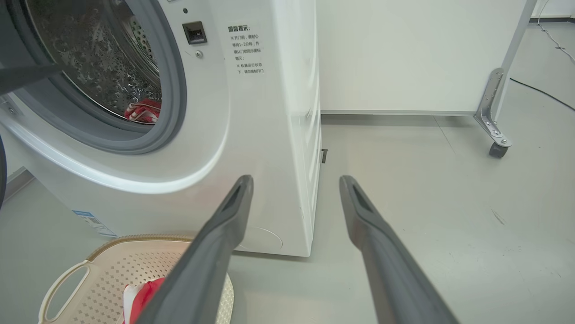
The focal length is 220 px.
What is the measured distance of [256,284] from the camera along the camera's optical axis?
0.454 m

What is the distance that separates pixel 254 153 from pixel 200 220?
0.221m

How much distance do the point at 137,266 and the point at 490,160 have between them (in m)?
0.982

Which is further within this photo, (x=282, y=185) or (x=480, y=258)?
(x=480, y=258)

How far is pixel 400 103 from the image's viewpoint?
78.3 cm

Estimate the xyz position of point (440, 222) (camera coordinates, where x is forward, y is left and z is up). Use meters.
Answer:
(0.521, -0.375, -0.152)

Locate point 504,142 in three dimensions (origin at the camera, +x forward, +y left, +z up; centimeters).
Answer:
(62.9, -65.3, 4.9)

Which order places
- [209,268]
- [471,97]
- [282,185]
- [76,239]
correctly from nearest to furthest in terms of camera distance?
[209,268] < [282,185] < [76,239] < [471,97]

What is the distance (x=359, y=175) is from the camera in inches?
26.29

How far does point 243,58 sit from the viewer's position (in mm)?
216

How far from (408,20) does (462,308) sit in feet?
2.314

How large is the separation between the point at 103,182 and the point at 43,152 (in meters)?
0.113

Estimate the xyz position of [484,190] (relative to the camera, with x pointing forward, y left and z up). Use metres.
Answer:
(0.575, -0.535, -0.084)

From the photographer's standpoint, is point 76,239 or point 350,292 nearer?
point 350,292

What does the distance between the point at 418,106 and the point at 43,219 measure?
52.09 inches

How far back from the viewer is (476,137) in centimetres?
74.6

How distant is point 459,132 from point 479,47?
0.288 meters

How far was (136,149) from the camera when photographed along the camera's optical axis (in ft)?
1.155

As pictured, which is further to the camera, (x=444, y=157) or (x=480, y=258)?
(x=444, y=157)

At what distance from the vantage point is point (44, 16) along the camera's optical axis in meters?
0.347

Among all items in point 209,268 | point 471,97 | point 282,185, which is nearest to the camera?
point 209,268

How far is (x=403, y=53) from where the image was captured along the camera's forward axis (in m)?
0.674

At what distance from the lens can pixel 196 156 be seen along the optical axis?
33.8 cm
